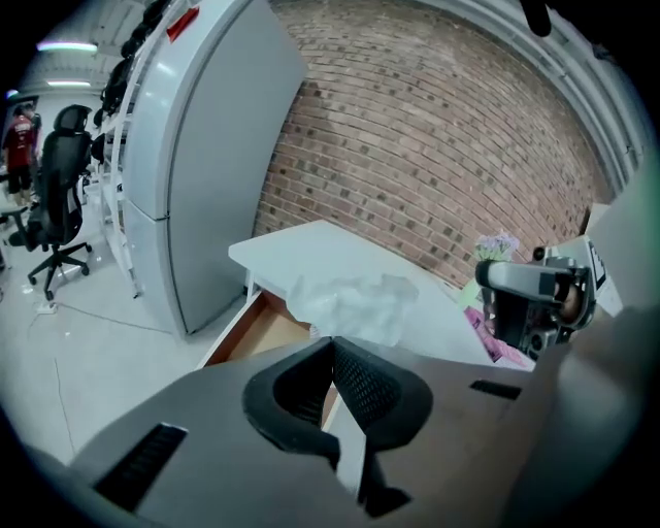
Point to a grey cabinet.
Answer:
(197, 156)

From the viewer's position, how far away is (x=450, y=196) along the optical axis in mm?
646

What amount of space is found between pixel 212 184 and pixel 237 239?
37.8cm

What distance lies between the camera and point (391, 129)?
60.5 cm

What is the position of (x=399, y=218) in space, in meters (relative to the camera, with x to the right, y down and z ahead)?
(0.357, -0.228, 0.753)

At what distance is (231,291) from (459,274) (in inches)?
57.77

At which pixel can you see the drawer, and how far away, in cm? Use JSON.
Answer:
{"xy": [260, 331], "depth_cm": 43.0}

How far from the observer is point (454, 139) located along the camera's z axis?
0.536 m

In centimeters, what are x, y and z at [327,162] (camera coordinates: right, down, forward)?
(-1.8, -52.6, 73.8)

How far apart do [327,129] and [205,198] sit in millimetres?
679

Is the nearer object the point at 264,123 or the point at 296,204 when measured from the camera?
the point at 264,123

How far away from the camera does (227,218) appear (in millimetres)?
665

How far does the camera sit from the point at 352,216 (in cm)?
81.1

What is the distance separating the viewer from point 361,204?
2.553 ft

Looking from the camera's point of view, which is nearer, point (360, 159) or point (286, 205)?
point (360, 159)

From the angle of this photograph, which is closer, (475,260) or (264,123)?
(264,123)

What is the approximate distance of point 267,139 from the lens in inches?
24.41

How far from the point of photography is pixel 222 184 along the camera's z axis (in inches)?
21.19

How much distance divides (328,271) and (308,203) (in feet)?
1.934
